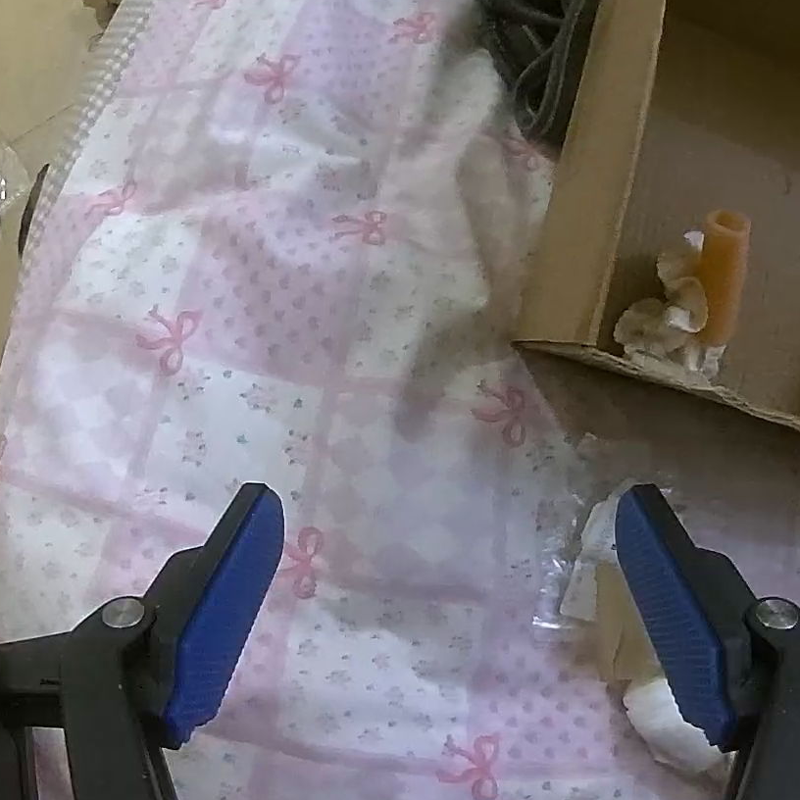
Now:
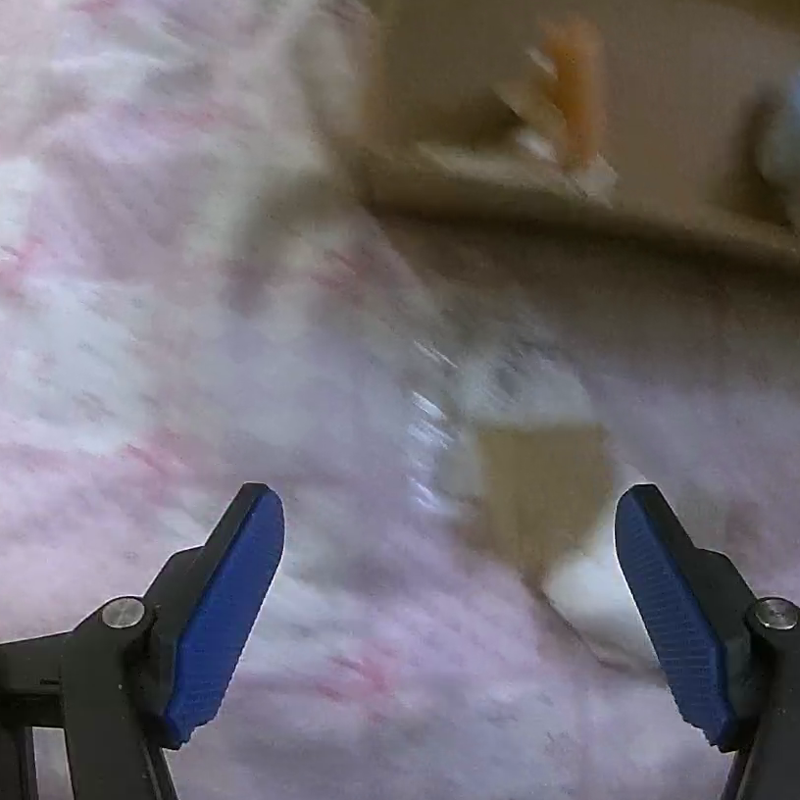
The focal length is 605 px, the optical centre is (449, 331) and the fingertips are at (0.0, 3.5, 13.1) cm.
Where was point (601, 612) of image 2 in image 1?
[665, 729]
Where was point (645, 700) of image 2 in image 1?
[691, 799]
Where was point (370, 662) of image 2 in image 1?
[478, 751]
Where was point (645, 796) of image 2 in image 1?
out of view
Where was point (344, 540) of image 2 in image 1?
[471, 646]
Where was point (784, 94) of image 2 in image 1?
out of view
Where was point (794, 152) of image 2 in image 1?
out of view
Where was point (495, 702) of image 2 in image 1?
[576, 791]
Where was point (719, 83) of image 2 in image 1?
out of view
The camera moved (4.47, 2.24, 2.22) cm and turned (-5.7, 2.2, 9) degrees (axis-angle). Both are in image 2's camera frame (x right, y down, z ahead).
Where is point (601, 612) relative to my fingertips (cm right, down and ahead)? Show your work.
In image 1: (665, 729)
Lens distortion: too large to triangulate
Depth ≈ 15.2 cm
Right of the camera ≈ 4.2 cm
Down from the camera ≈ 7.8 cm
From the fingertips = (right, down, depth) - fingertips = (4.2, 7.8, 15.2) - (0.0, 3.5, 13.1) = (4.2, 4.3, 2.1) cm
Would closing now pinch that exact spot? no
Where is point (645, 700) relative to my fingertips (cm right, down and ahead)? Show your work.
In image 1: (691, 799)
Lens distortion: too large to triangulate
Depth ≈ 15.5 cm
Right of the camera ≈ 6.1 cm
Down from the camera ≈ 11.4 cm
From the fingertips = (right, down, depth) - fingertips = (6.1, 11.4, 15.5) - (0.0, 3.5, 13.1) = (6.1, 7.9, 2.4) cm
Would closing now pinch that exact spot? no
